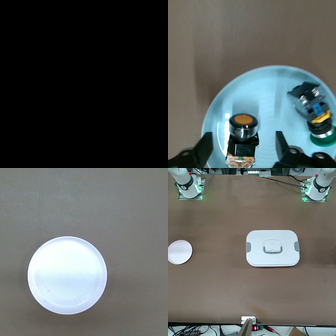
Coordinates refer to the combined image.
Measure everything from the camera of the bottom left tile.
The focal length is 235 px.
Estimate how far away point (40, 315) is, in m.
0.58
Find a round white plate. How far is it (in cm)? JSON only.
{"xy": [66, 275], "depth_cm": 55.9}
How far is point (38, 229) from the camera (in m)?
0.54
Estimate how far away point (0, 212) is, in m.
0.53
